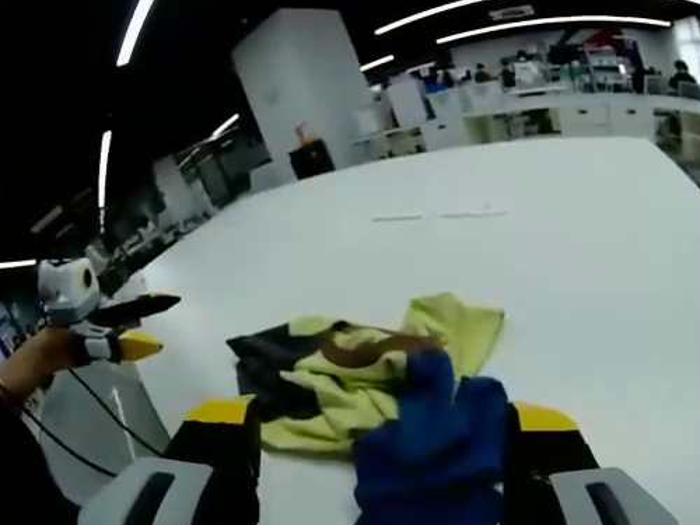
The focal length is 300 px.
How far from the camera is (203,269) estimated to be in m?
0.866

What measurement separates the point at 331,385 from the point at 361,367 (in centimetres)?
3.6

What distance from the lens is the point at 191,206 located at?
4.718m

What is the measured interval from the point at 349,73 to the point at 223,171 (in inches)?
113.05

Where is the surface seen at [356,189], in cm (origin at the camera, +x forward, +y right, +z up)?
(94.4, 1.9, 23.6)

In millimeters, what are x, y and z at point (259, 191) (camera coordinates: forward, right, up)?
(1957, -631, 492)

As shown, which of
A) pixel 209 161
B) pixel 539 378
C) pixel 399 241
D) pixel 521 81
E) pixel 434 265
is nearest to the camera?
pixel 539 378

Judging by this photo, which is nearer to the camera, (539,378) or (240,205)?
(539,378)

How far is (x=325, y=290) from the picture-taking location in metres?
0.462

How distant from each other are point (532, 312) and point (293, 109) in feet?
10.772

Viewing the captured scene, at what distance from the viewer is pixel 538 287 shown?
28.2 cm

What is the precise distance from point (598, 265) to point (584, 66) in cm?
513.6

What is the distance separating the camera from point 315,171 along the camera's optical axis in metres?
2.843

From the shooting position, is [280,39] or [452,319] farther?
[280,39]

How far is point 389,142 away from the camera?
322.6 centimetres

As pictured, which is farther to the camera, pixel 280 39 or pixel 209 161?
pixel 209 161

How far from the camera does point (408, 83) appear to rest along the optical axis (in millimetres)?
2188

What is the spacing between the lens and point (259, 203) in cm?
146.7

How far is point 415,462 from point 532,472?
140 mm

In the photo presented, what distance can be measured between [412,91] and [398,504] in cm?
268.1

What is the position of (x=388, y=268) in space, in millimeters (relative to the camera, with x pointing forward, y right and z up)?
(449, 59, -9)

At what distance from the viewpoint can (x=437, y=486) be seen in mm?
150

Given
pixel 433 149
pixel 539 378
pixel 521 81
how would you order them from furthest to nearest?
pixel 521 81 → pixel 433 149 → pixel 539 378
